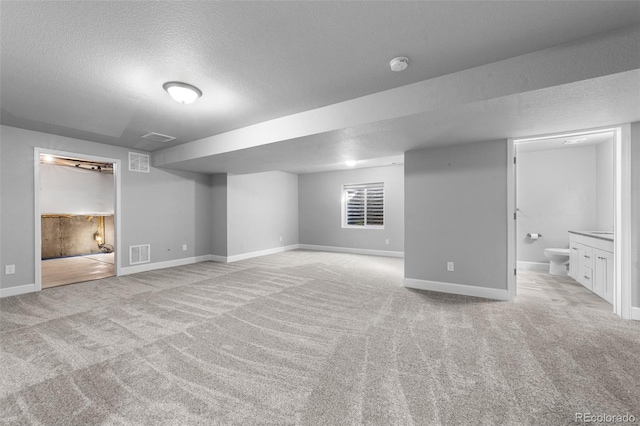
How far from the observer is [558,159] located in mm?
4949

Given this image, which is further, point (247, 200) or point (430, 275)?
point (247, 200)

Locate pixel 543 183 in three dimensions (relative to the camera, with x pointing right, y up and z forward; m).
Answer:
(4.39, 0.58, 5.09)

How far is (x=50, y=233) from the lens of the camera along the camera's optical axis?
6.64 m

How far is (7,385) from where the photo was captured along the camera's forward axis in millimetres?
1717

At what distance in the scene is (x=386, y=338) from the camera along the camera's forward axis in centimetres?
238

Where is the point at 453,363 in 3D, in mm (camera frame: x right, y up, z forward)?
(1012, -1141, 1967)

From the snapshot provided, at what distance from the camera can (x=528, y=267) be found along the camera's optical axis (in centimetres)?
516

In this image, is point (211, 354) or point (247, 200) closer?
point (211, 354)

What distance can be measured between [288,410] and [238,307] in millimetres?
1838

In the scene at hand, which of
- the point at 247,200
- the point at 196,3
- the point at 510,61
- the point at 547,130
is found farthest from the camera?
the point at 247,200

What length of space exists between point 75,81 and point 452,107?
3.56 metres

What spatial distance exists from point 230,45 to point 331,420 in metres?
2.59

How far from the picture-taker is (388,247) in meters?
7.05

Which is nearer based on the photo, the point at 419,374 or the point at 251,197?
the point at 419,374

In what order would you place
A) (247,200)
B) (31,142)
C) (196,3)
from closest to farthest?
(196,3) < (31,142) < (247,200)

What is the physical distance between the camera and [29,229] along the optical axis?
152 inches

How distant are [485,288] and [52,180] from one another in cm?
898

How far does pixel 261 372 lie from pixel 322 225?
6.30m

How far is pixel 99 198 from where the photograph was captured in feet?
22.3

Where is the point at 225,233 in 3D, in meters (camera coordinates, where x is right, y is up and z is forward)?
(-2.25, -0.49, 6.16)

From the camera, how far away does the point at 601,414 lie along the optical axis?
57.8 inches

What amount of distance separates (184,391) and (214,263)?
460cm
